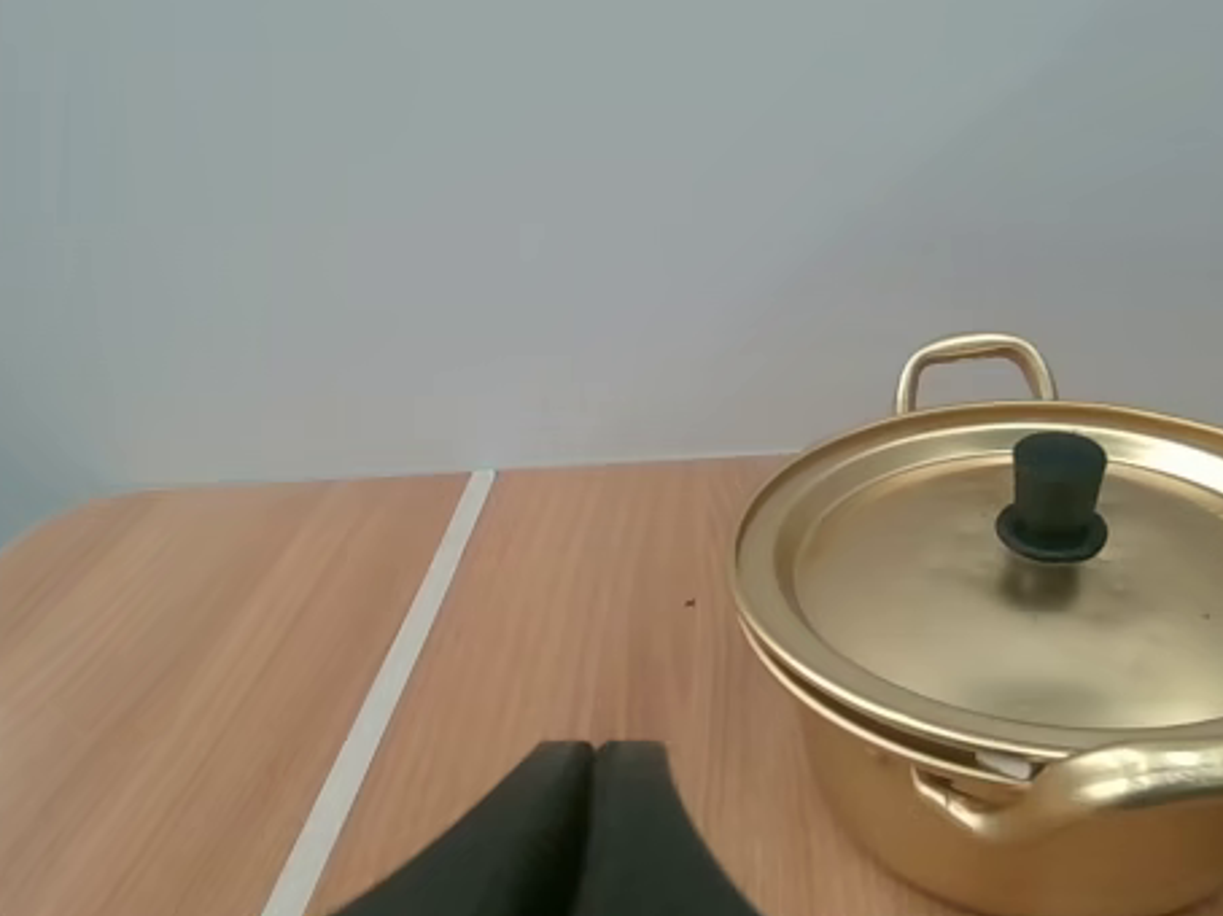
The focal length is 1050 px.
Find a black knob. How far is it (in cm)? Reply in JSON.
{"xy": [1054, 526], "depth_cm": 26.4}
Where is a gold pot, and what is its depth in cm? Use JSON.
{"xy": [1073, 707], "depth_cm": 22.5}
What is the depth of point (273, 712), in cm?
36.0
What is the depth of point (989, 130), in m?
0.410
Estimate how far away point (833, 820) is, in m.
0.298
